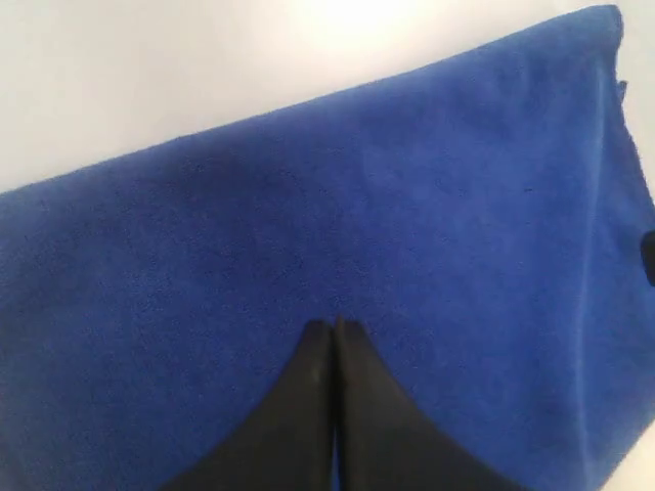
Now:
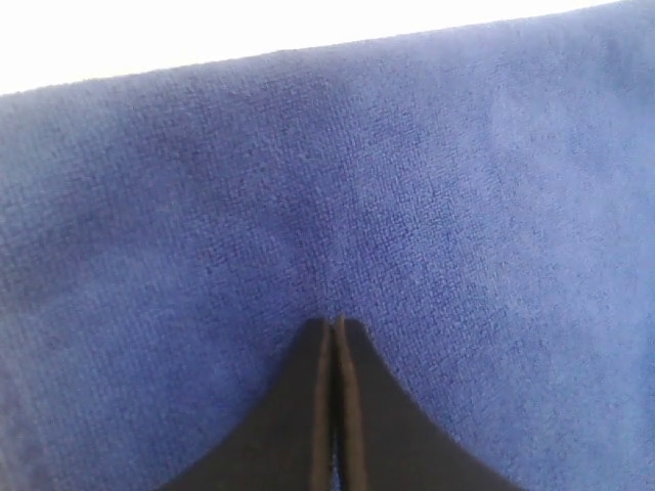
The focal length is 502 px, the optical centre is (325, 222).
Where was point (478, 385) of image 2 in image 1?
hidden
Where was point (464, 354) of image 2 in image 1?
hidden
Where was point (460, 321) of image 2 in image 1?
hidden
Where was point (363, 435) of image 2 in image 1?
on the gripper
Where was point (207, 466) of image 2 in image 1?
on the gripper
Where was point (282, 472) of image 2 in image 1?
on the gripper
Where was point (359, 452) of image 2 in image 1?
on the gripper
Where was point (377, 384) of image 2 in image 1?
on the gripper
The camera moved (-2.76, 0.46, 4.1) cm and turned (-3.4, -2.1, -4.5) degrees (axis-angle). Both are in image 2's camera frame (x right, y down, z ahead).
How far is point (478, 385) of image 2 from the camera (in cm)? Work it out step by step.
Same point in image 1: hidden, so can't triangulate
Depth by eye ≈ 12.7 cm
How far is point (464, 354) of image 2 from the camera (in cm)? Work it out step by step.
Same point in image 1: hidden, so can't triangulate
Depth by eye ≈ 12.7 cm
